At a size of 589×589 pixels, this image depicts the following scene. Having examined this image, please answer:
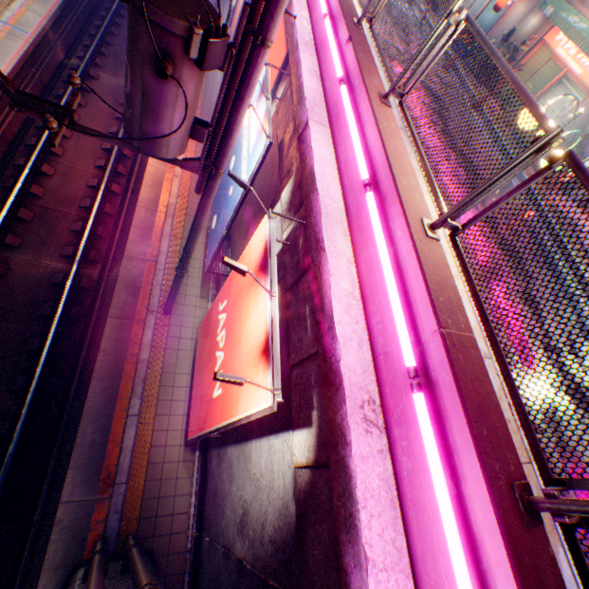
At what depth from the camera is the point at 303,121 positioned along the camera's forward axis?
498 cm

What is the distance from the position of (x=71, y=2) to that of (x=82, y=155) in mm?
8517

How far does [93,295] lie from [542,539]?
1069cm

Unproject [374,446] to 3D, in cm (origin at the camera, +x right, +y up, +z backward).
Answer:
(71, -135, -271)

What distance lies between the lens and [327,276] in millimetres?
3454

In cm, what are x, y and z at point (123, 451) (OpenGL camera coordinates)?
(-384, -355, -689)

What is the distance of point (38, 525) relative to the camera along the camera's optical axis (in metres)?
6.46

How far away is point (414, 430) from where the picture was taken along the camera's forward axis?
2691 millimetres

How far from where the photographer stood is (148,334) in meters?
8.26

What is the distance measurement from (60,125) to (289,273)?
3.47 metres

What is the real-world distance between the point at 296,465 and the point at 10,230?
10.7 meters

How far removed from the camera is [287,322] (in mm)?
4578

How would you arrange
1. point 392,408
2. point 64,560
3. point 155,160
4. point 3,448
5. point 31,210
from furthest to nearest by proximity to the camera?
point 155,160, point 31,210, point 3,448, point 64,560, point 392,408

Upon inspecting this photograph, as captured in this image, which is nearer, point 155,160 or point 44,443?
point 44,443

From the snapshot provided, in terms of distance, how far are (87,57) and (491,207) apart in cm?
1745

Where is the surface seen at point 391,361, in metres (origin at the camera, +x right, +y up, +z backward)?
(0.98, -0.68, -3.08)

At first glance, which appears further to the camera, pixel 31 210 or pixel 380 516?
pixel 31 210

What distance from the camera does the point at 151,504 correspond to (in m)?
6.71

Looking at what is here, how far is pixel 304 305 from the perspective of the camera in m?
4.17

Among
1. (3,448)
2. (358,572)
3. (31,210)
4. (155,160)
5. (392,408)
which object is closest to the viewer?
(358,572)

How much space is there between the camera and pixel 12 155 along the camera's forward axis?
33.4 feet

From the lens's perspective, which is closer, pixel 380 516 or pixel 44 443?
pixel 380 516

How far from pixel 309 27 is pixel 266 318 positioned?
23.0 feet
